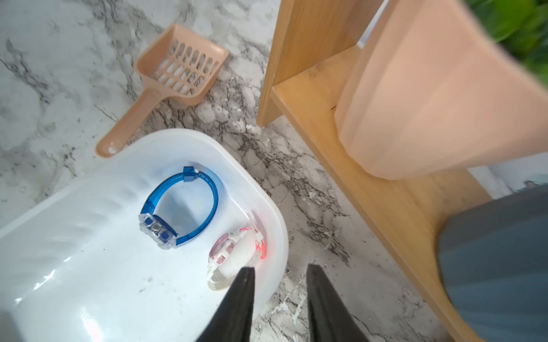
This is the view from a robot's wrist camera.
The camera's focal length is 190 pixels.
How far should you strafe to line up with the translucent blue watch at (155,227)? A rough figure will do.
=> Left 0.11 metres.
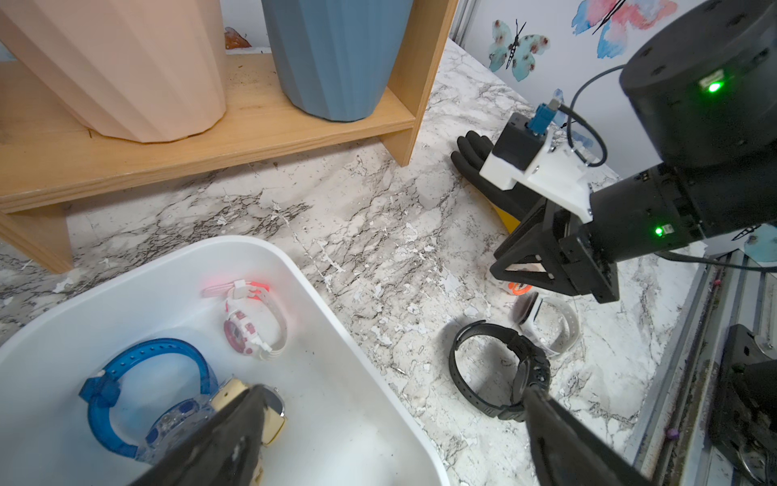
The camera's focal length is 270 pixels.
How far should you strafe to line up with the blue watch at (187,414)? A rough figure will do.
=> Left 0.12 metres.
